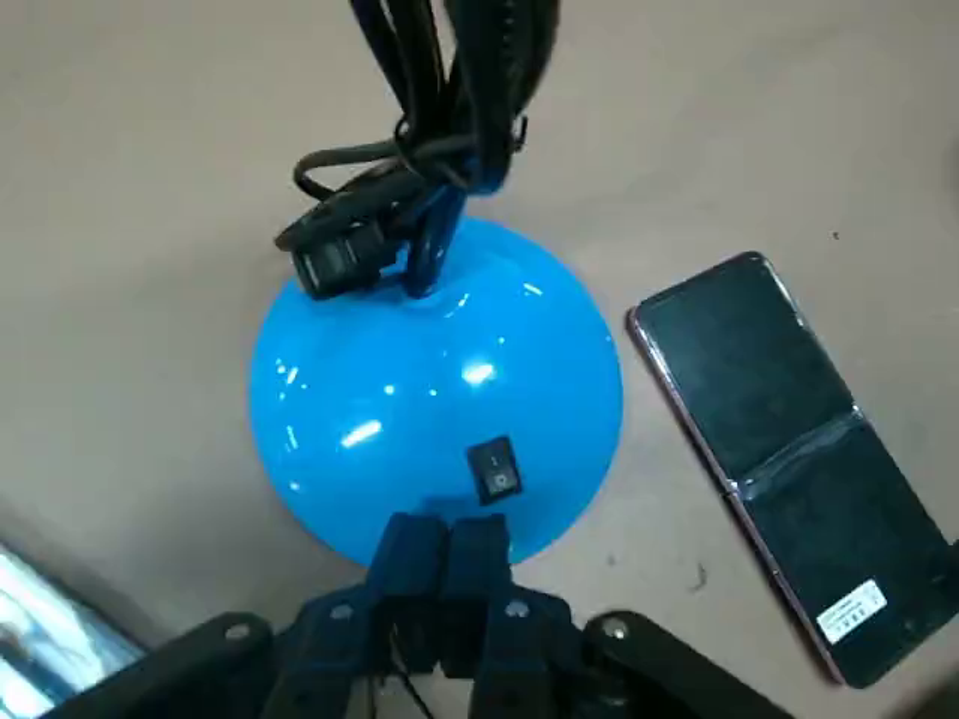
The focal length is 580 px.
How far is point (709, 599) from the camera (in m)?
0.222
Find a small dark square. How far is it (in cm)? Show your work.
Location: (495, 468)
Opposite edges: (486, 442), (503, 498)
Size in pixels = √((503 - 486)² + (498 - 442)²) = 59 px
Real size ≈ 1.9 cm
Depth = focal length · real size / size in pixels = 580 · 1.9 / 59 = 18.7 cm
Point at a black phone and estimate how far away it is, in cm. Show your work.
Location: (847, 539)
Opposite edges: (689, 280), (914, 646)
Size in pixels = √((914 - 689)² + (646 - 280)²) = 430 px
Real size ≈ 16.7 cm
Depth = focal length · real size / size in pixels = 580 · 16.7 / 430 = 22.5 cm
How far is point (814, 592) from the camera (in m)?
0.222
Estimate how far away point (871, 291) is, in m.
0.272
